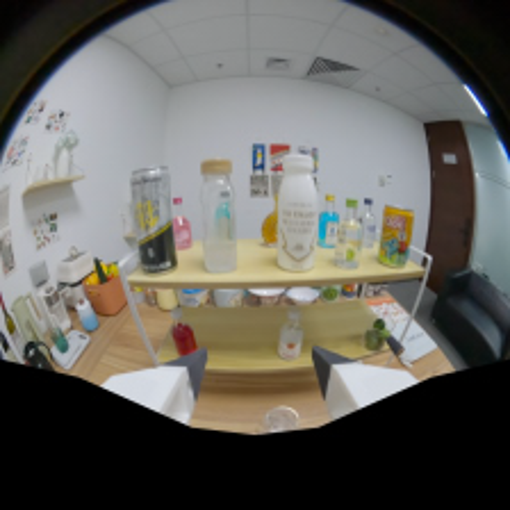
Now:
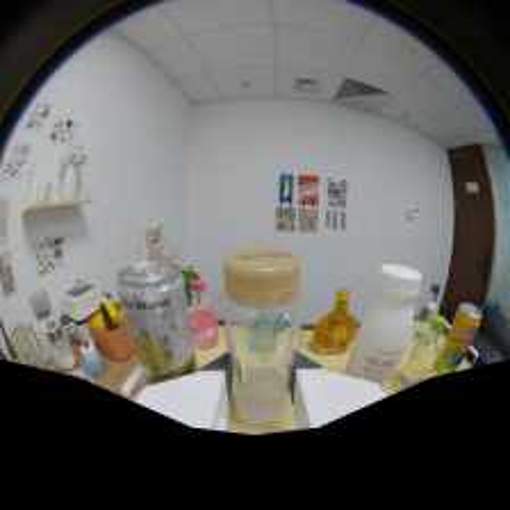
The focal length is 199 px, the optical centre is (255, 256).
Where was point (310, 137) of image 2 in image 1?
[281, 110]
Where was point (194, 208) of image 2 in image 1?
[172, 181]
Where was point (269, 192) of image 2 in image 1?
[243, 161]
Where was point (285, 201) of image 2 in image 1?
[258, 168]
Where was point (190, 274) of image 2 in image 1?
hidden
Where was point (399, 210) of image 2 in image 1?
[371, 176]
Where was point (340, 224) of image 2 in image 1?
hidden
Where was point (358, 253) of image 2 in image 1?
hidden
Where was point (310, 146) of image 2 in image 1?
[281, 118]
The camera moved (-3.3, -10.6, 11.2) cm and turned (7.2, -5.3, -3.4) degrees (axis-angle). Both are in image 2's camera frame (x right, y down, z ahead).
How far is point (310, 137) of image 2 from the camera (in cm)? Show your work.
Same point in image 1: (281, 110)
Lens distortion: too large to triangulate
Depth ≈ 169.1 cm
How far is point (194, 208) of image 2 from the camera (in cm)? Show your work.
Same point in image 1: (172, 181)
Lens distortion: too large to triangulate
Depth ≈ 195.6 cm
